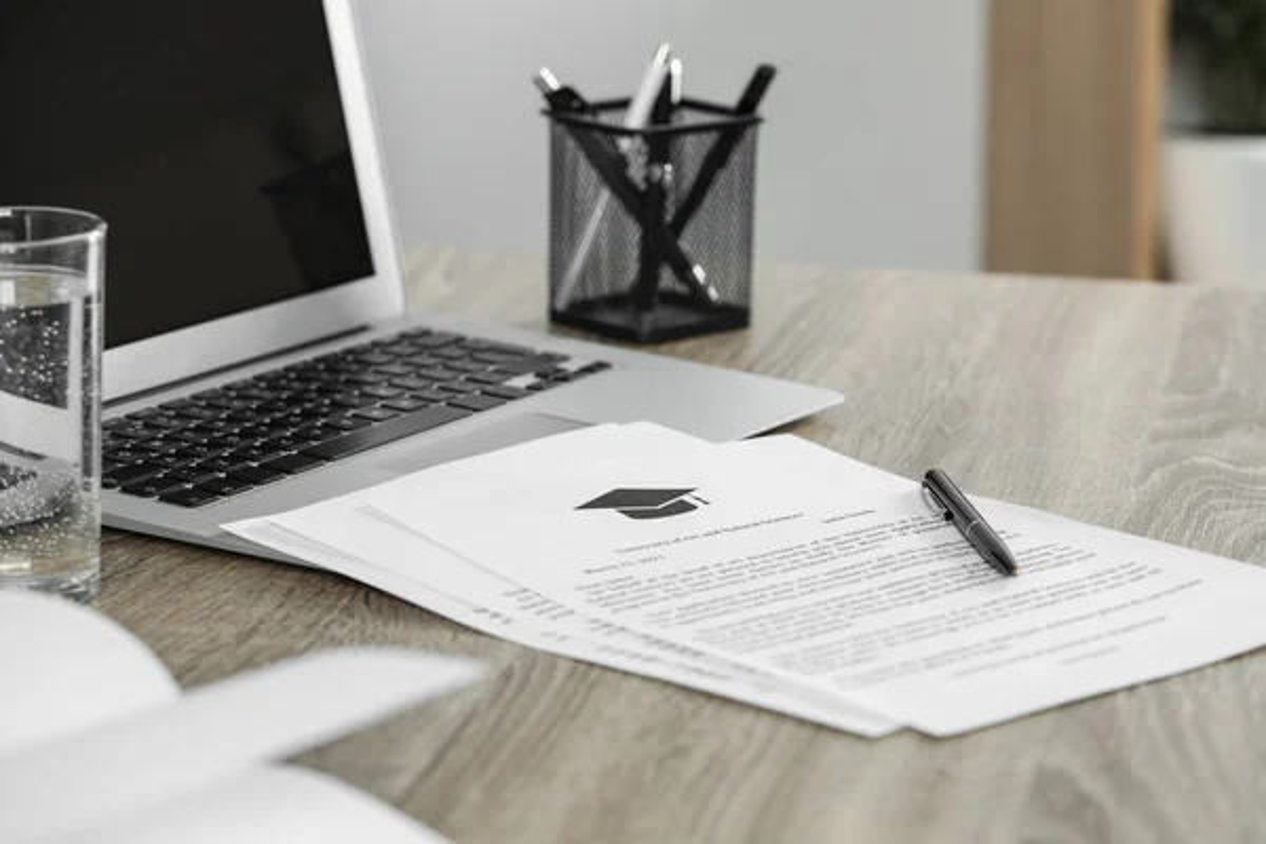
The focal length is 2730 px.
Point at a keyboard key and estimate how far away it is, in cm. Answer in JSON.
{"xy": [387, 433], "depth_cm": 108.8}
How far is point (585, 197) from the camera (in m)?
1.311
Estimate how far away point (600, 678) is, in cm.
88.7
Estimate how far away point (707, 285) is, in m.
1.320
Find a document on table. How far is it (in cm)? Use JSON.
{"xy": [530, 608], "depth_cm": 92.5}
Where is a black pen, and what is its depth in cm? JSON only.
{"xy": [621, 182], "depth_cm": 129.0}
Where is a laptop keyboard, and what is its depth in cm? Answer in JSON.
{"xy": [317, 414], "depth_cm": 111.1}
